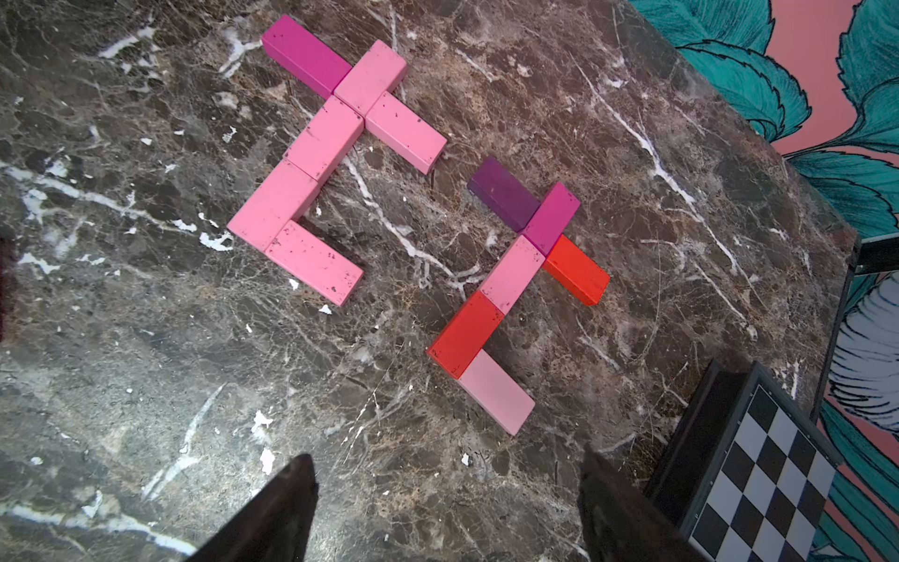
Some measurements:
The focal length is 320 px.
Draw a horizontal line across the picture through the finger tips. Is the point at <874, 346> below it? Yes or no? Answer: No
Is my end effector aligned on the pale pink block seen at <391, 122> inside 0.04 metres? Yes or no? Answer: No
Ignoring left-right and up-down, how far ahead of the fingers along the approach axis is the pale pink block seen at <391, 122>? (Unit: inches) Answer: About 8.5 inches
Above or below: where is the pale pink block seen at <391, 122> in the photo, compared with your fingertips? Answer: Above
